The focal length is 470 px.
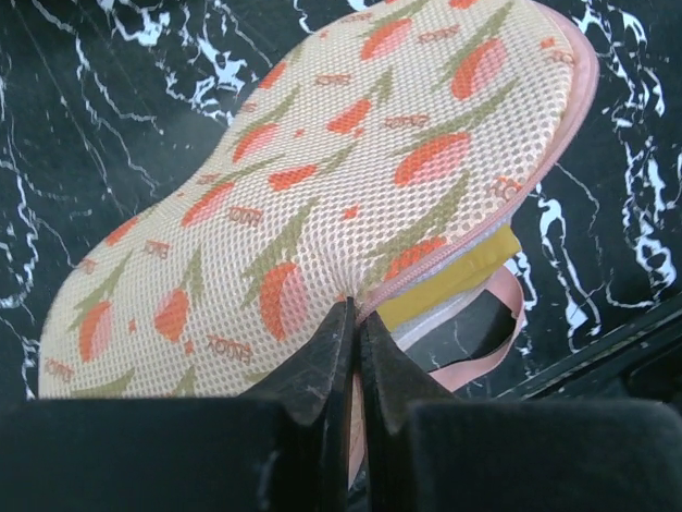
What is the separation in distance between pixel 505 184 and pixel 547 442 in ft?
0.363

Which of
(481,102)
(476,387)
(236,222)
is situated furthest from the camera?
(476,387)

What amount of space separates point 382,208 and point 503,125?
0.046m

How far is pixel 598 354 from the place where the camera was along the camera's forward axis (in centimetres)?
33.0

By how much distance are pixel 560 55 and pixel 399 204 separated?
0.073 meters

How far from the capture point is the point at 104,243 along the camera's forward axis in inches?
9.69

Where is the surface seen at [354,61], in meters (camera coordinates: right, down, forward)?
(0.006, -0.092, 0.223)

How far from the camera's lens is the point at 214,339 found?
6.48 inches

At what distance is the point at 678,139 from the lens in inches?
13.11

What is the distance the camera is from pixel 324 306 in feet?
0.480

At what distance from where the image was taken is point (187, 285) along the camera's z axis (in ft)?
0.599

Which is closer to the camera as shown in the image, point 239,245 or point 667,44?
point 239,245

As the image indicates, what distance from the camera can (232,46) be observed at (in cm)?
29.7

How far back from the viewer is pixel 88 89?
289 millimetres

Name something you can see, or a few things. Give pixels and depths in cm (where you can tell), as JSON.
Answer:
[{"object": "pink strap", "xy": [505, 319], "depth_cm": 32.2}, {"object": "yellow bra", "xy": [454, 277]}]

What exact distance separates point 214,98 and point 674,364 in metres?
0.374

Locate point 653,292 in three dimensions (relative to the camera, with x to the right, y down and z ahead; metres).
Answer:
(0.231, 0.027, 0.334)
